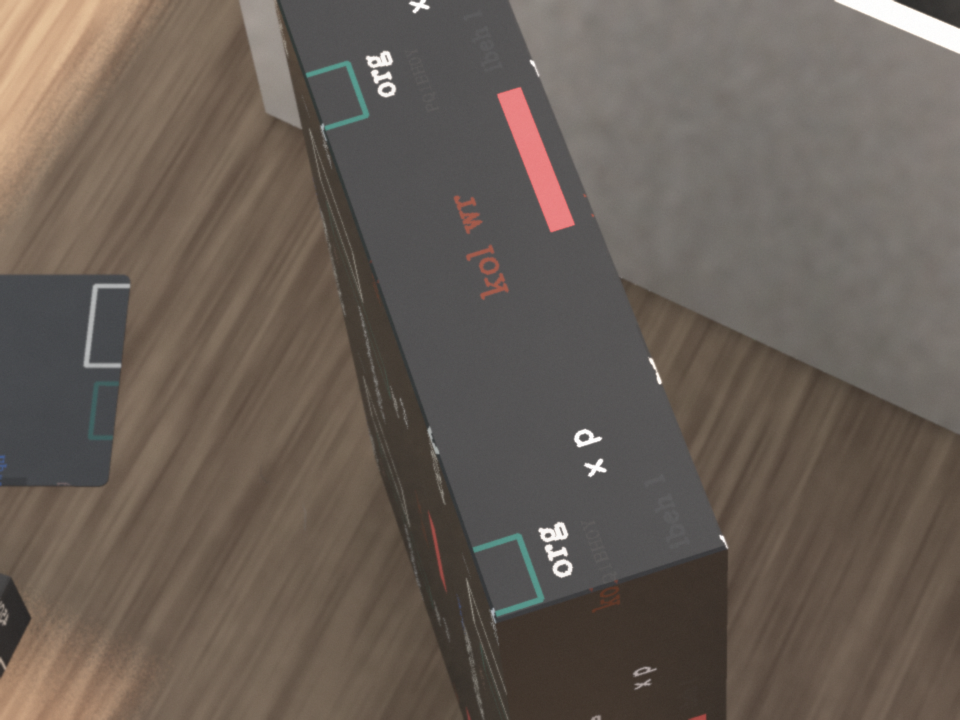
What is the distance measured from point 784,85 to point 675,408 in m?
0.173

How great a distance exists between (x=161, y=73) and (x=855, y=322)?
29.3 cm

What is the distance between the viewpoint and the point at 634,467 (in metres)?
0.715

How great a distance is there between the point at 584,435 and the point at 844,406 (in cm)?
33.6

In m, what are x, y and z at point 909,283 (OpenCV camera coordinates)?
(0.139, -0.025, 0.963)

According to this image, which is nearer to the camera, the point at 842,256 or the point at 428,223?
the point at 428,223

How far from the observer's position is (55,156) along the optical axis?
111.4 centimetres

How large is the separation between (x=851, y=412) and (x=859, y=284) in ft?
0.238

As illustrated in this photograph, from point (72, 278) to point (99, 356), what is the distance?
1.38 inches

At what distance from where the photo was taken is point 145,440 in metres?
1.054

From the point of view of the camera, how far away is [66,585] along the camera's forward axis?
1028 millimetres

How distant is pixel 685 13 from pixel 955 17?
82mm

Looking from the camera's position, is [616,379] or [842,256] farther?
[842,256]

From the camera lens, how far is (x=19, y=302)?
1.084 meters

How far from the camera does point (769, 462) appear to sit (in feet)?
3.387

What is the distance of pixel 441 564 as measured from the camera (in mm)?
842

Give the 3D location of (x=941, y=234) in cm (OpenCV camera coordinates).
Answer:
(14.4, -3.9, 92.8)

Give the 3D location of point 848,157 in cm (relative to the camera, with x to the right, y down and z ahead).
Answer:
(11.4, -6.3, 92.0)

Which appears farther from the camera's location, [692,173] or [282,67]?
[282,67]

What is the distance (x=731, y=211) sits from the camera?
987mm

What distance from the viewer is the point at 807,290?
100.4 cm

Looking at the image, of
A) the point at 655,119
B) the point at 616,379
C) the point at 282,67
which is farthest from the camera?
the point at 282,67

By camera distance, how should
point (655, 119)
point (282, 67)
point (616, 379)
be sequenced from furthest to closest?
point (282, 67) > point (655, 119) > point (616, 379)
